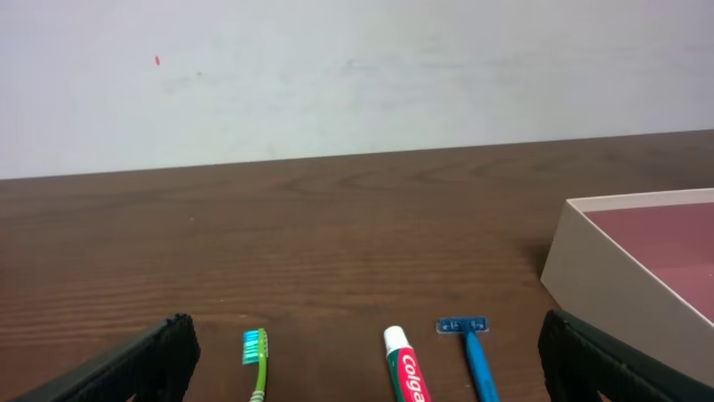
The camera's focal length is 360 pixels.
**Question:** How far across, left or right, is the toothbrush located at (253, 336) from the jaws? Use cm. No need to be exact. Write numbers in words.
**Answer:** Nine centimetres to the left

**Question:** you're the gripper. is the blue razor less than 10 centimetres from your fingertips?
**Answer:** No

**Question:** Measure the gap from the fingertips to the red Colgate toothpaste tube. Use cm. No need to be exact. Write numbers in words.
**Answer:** Eighteen centimetres

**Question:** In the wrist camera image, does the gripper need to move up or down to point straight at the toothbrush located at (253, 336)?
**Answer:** Down

